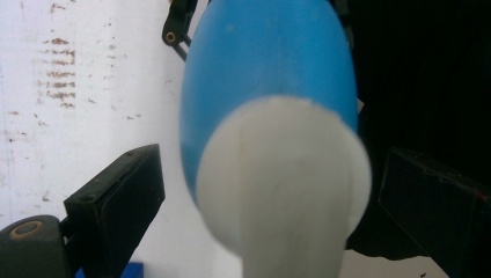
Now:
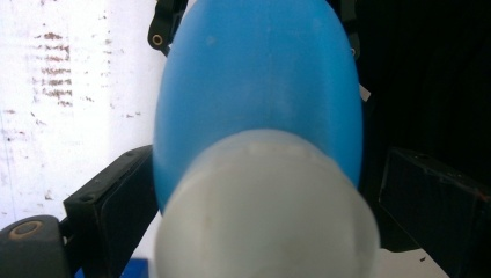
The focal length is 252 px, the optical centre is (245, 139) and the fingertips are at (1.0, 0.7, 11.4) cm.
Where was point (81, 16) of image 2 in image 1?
[88, 23]
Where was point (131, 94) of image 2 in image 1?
[132, 96]
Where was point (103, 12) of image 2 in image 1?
[109, 19]
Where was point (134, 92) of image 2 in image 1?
[135, 94]
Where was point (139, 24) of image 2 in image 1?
[142, 31]
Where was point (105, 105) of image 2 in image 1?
[107, 107]
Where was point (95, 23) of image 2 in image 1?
[100, 30]
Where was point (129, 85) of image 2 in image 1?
[130, 88]
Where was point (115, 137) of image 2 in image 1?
[115, 138]
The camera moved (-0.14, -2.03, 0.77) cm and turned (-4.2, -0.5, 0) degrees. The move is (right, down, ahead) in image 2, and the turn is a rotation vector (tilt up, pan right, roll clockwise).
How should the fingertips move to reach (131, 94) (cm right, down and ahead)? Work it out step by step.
In image 1: (132, 96)
Lens distortion: small
Corrected for the turn = (132, 96) rotated by (4.2, 0.5, 0) degrees = (133, 77)
Disparity in y = 77 − 94 = -17 px
Pixels from centre = 77 − 139 = -62 px
Depth = (focal length × move down − pixels from centre × move ahead) ÷ disparity = (252 × (-2.03) − (-62) × 0.77) ÷ (-17) = (-511.56 − (-47.74)) ÷ (-17) = -463.82 ÷ (-17) = 27.3 cm
Right of the camera = (x − centre x) × depth ÷ focal length = (131 − 245) × 27.3 ÷ 252 = -12.4 cm
Down from the camera = (y − centre y) × depth ÷ focal length = (94 − 139) × 27.3 ÷ 252 = -4.9 cm
Offset = (right, down, depth) − fingertips = (-12.4, -4.9, 27.3) − (1.0, 0.7, 11.4) = (-13.4, -5.6, 15.9) cm
Between the fingers? no
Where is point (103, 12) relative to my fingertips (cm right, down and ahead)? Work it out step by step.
In image 1: (109, 19)
Lens distortion: small
Corrected for the turn = (109, 19) rotated by (4.2, 0.5, 0) degrees = (107, -4)
Disparity in y = -4 − 12 = -16 px
Pixels from centre = -4 − 139 = -143 px
Depth = (focal length × move down − pixels from centre × move ahead) ÷ disparity = (252 × (-2.03) − (-143) × 0.77) ÷ (-16) = (-511.56 − (-110.11)) ÷ (-16) = -401.45 ÷ (-16) = 25.1 cm
Right of the camera ≈ -14.3 cm
Down from the camera ≈ -12.8 cm
Offset = (right, down, depth) − fingertips = (-14.3, -12.8, 25.1) − (1.0, 0.7, 11.4) = (-15.3, -13.5, 13.7) cm
Between the fingers? no
